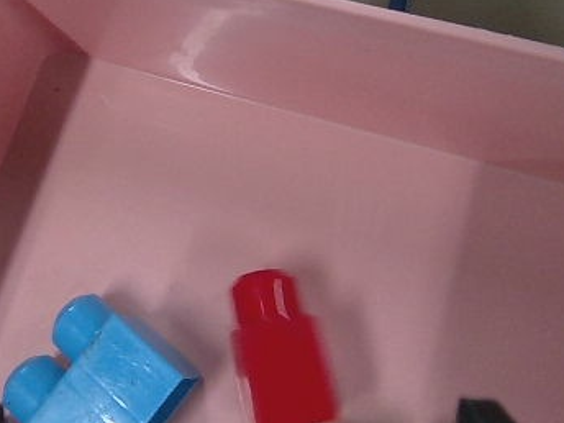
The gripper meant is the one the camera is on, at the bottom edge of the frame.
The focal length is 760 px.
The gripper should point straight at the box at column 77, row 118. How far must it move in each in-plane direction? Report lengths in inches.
left 2.2, then up 1.9
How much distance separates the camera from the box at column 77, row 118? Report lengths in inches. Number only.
14.2
